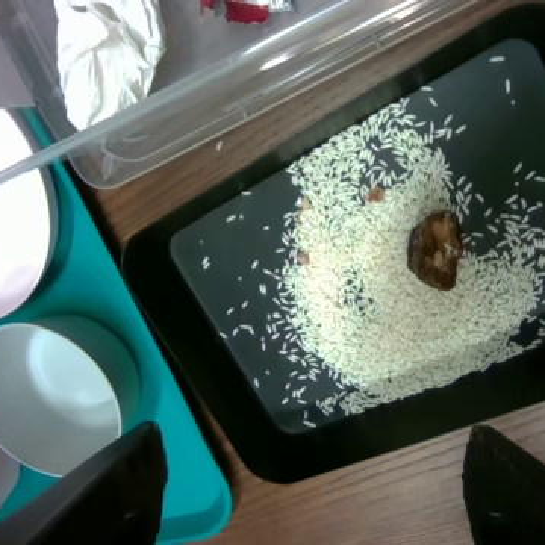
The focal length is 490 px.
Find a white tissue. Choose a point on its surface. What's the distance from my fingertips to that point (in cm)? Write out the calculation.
Where the fingertips would meet: pixel (311, 451), depth ≈ 9.5 cm
White tissue: pixel (109, 29), depth ≈ 25.1 cm
Forward = object depth − fingertip depth = 25.1 − 9.5 = 15.6 cm
Right of the fingertips ≈ -10.4 cm
Down from the fingertips ≈ -15.9 cm
Straight-line distance = √(forward² + right² + down²) = √(15.6² + (-10.4)² + (-15.9)²) = 24.6 cm
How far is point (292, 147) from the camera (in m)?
0.288
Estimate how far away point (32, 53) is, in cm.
29.7
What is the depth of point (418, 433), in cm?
29.7
